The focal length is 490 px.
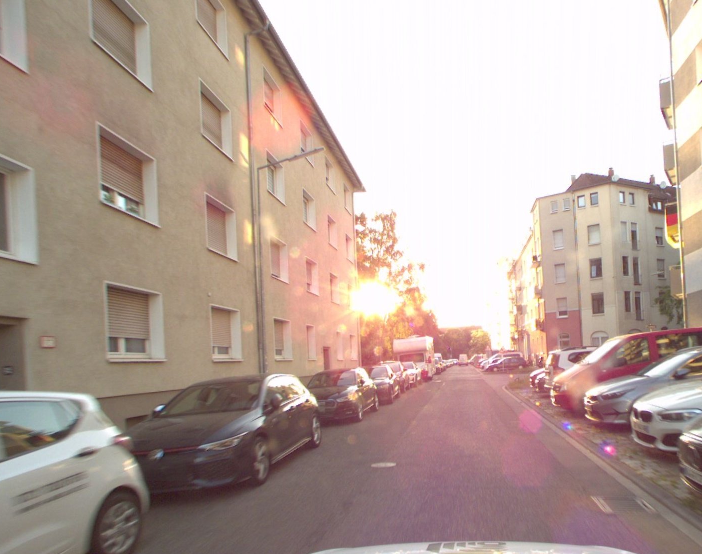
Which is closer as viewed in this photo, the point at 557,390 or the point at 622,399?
the point at 622,399

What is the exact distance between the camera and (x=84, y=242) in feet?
34.7

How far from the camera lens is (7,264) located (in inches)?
353

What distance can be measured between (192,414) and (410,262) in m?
39.8

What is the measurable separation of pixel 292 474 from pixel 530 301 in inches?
2254

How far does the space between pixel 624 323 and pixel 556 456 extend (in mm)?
42803

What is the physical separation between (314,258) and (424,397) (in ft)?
31.5

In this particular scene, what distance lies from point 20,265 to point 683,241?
63.6ft

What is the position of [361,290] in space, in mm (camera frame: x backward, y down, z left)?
(-39368, 1051, -1109)

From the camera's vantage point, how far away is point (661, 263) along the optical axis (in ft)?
148

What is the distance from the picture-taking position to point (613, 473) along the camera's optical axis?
528 centimetres

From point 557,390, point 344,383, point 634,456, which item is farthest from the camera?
point 344,383

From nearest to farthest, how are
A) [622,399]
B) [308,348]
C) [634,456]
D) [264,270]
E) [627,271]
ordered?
[634,456] < [622,399] < [264,270] < [308,348] < [627,271]

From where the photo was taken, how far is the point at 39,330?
9.27 metres

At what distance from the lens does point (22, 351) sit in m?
9.05

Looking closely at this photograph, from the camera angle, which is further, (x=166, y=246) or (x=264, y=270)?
(x=264, y=270)

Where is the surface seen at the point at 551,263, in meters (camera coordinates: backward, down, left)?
(-47.53, -1.56, -20.59)

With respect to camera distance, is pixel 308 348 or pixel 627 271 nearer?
pixel 308 348

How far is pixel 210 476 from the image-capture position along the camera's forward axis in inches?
229

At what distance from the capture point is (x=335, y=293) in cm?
2869

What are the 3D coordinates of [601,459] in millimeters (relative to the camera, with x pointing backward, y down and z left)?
(-6019, 2504, -3503)

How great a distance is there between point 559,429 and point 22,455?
8.38 m

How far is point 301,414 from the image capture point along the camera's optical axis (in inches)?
321
